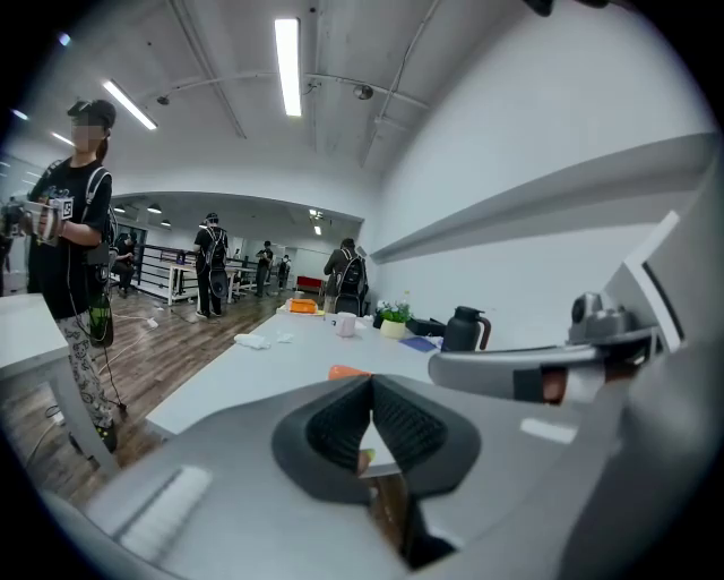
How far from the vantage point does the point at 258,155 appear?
1976mm

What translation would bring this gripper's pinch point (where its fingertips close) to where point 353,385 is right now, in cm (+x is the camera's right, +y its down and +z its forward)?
(-1.4, 0.2, -1.9)

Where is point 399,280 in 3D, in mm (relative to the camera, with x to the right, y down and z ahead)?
(360, -95, 1712)

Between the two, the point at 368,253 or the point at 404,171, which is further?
the point at 368,253

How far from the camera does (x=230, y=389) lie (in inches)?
9.39

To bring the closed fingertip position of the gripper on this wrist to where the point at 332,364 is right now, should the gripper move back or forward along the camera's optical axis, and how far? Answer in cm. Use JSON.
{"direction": "forward", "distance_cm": 32.0}

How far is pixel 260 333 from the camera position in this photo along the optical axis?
512mm

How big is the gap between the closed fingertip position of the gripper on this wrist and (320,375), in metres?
0.314

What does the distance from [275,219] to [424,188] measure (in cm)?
358.6

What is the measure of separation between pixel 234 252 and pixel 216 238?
193.9cm

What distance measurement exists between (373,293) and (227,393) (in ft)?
7.221

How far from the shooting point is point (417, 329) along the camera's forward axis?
851 mm

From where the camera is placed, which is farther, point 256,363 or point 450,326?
point 450,326

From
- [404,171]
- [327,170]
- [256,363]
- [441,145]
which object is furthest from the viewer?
[327,170]

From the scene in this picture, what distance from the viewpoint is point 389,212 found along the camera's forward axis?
1.921 metres

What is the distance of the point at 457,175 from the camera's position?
84.0 cm

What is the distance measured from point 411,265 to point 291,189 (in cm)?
208.6

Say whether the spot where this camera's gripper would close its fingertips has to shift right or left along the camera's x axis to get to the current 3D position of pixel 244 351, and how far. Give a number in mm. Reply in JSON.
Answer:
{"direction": "left", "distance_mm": 316}

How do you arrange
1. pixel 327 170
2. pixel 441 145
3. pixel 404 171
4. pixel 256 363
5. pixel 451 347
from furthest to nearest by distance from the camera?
pixel 327 170
pixel 404 171
pixel 441 145
pixel 451 347
pixel 256 363

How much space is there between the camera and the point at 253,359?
0.353 metres

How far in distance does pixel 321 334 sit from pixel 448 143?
146.6 centimetres

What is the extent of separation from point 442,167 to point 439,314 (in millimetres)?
1031

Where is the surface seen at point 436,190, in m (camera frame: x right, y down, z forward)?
(0.501, -0.692, 1.049)

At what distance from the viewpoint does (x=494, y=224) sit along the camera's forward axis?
733 mm

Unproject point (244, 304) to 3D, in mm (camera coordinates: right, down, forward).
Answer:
(-2241, 272, 2827)

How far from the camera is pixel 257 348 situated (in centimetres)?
40.4

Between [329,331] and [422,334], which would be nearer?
[329,331]
